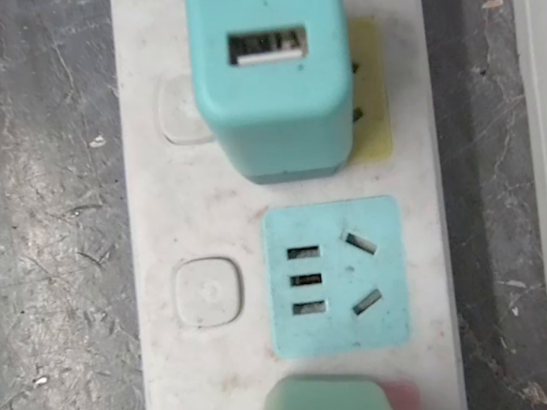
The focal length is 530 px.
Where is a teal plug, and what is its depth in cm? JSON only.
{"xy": [273, 69], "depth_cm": 9.0}
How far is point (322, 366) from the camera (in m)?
0.128
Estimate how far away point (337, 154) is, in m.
0.111
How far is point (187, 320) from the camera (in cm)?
12.8
